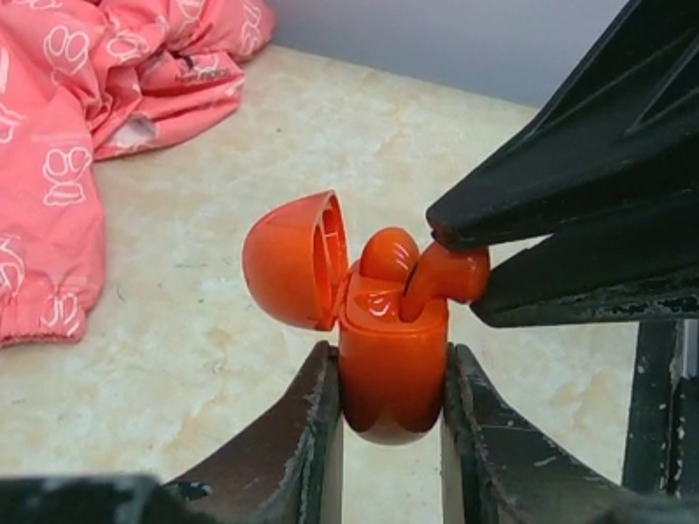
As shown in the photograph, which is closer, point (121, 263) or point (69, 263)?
point (69, 263)

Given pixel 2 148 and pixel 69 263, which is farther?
pixel 2 148

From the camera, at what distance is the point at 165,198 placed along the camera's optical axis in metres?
0.584

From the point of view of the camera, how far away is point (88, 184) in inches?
21.57

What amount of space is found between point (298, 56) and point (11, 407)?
51.3 centimetres

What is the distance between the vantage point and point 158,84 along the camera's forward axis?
662mm

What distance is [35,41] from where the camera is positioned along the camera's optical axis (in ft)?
1.972

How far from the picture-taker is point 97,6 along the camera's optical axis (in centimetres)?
69.3

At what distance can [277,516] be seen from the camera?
64 millimetres

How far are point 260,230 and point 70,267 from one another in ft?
1.277

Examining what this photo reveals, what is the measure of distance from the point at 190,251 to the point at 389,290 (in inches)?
17.01

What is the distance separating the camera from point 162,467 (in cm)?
39.8

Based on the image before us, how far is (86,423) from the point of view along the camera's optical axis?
0.418 metres

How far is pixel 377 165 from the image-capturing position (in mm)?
636

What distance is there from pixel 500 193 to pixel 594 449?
0.350 meters

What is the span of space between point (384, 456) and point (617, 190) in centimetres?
33.1

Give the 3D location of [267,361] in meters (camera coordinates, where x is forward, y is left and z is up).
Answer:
(0.459, 0.054, -0.066)

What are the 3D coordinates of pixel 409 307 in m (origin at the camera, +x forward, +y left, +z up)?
(0.122, -0.011, -0.008)

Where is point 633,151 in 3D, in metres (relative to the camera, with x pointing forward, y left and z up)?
(0.101, -0.043, 0.017)

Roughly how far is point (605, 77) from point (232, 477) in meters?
0.097

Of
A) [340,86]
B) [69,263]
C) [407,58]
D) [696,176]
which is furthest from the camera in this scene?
[407,58]

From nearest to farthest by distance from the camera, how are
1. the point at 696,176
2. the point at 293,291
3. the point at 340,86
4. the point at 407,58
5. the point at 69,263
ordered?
1. the point at 696,176
2. the point at 293,291
3. the point at 69,263
4. the point at 340,86
5. the point at 407,58

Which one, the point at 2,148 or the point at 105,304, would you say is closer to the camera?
the point at 105,304
